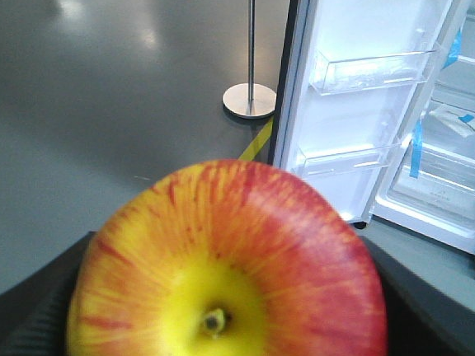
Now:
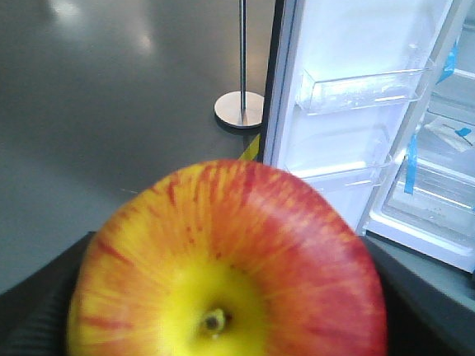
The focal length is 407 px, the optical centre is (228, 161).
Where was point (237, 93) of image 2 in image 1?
[245, 85]
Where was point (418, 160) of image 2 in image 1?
[423, 144]
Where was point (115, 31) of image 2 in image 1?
[123, 26]
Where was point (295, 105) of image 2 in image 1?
[309, 86]
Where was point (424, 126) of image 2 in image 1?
[428, 113]
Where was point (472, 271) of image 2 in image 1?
[474, 253]
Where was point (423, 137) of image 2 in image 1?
[427, 123]
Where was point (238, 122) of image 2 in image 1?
[246, 112]
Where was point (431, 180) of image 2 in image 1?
[436, 164]
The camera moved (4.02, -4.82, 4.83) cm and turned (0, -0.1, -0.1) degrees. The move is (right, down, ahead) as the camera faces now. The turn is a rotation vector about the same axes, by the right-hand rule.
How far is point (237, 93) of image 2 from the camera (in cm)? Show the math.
Same point in image 1: (245, 85)
Lens distortion: small
Without the rotation = (245, 85) rotated by (0, 0.1, 0.1) degrees = (246, 85)
Disparity in x = 246 - 237 = 9 px, too small to triangulate
Depth by eye: about 203.1 cm
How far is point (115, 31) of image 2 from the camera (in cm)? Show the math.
Same point in image 1: (123, 26)
Lens distortion: small
Without the rotation = (123, 26) rotated by (0, 0.1, 0.1) degrees = (124, 26)
Disparity in x = 124 - 115 = 9 px, too small to triangulate
Depth by eye: about 255.5 cm
